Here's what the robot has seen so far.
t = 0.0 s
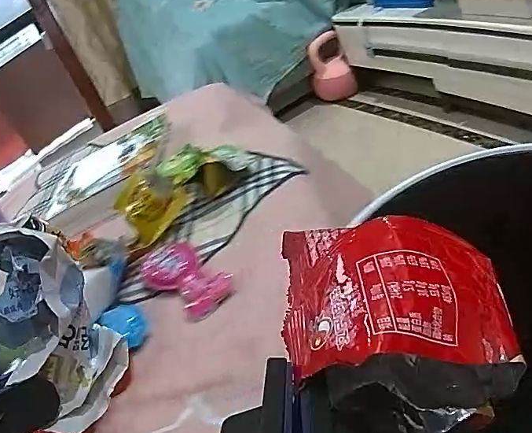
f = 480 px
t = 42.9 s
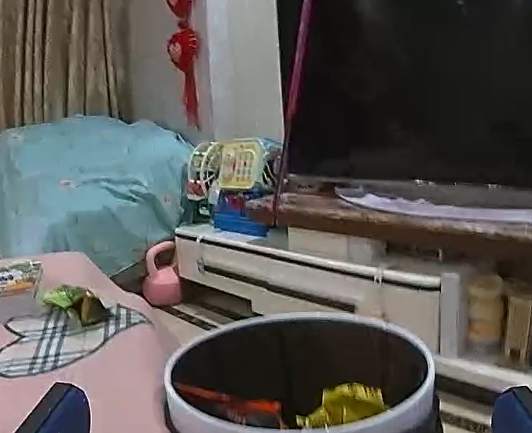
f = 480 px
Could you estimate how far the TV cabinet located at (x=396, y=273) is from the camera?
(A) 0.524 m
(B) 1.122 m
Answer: B
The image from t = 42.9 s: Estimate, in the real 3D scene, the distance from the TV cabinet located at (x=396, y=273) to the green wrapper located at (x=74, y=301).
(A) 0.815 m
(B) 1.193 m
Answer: A
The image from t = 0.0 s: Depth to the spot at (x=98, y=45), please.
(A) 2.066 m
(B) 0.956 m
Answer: A
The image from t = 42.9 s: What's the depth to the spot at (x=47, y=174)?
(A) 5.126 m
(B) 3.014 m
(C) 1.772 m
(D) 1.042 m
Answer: C
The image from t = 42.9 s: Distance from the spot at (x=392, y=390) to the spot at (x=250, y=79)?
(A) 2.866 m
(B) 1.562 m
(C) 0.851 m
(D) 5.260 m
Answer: B
